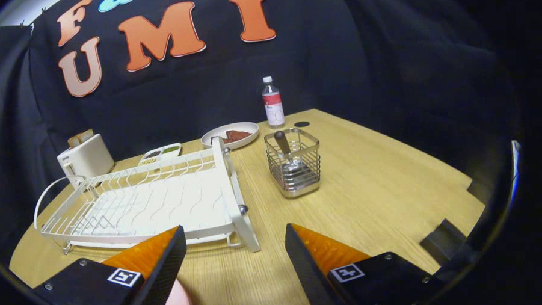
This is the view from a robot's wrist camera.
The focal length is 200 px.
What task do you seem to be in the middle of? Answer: I seem to be about to handle kitchen items on the table, though nothing plainly shows which one.
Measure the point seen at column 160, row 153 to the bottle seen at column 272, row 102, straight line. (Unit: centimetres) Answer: 44.3 centimetres.
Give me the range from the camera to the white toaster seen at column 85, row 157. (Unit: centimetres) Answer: 38.3 centimetres.
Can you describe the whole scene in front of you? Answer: A wooden table holds a white wire dish rack, a metal mesh basket with a dark-handled item in it, a plate with something reddish-brown on it, a clear bottle and a white toaster. A dark cloth with large colourful letters hangs behind the table. Two gripper fingers with orange and black parts show at the bottom.
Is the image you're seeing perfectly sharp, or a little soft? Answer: A little soft.
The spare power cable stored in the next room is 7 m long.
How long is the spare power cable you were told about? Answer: The spare power cable is 7 m long.
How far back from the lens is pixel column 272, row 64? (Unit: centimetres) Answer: 73.7 centimetres.
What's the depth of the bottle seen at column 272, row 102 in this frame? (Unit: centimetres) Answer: 62.6 centimetres.
